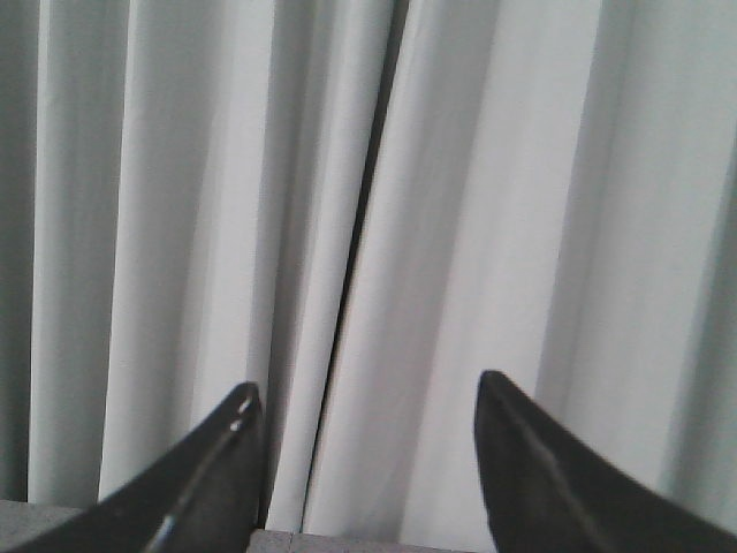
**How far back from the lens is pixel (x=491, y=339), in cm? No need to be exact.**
64 cm

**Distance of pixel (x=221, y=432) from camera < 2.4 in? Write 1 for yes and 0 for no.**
0

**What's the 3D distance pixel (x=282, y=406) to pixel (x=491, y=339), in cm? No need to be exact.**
25 cm

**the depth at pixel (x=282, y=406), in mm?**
658 mm

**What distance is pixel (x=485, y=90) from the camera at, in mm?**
608 mm

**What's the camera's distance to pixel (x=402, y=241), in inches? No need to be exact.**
24 in

